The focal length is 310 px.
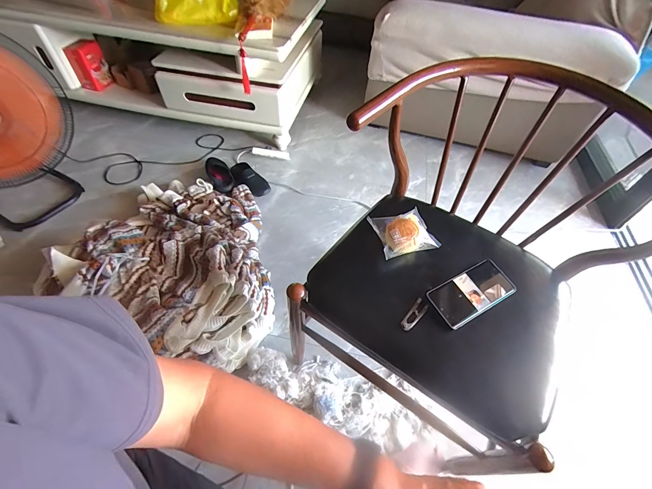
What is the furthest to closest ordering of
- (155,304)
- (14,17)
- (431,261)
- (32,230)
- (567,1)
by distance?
(567,1), (14,17), (32,230), (155,304), (431,261)

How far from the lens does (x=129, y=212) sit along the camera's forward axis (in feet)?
3.56

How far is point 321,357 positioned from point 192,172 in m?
0.93

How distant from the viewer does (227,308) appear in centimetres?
84.5

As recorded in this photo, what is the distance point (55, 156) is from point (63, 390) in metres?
1.29

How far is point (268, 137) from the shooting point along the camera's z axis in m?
1.38

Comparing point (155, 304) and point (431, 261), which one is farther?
point (155, 304)

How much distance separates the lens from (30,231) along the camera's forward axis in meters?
1.04

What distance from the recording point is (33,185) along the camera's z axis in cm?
107.9

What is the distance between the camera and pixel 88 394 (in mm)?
199

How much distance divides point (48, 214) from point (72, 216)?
0.09m

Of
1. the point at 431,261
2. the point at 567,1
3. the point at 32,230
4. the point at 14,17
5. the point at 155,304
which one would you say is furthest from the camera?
the point at 567,1

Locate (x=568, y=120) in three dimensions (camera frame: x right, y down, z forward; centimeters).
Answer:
(94.8, -48.6, 123.2)

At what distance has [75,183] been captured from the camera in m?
1.12

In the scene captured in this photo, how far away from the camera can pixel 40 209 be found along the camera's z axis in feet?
3.59

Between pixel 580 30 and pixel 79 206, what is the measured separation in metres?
1.80

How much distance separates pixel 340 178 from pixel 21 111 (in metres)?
1.03

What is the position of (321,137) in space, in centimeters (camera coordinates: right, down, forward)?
(-2.2, -51.6, 151.7)

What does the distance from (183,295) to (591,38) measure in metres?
1.50

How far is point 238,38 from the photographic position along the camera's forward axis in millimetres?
1070

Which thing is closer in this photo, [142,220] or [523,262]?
[523,262]

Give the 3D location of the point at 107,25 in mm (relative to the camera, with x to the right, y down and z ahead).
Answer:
(-711, -716, 1027)

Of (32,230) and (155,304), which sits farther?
(32,230)
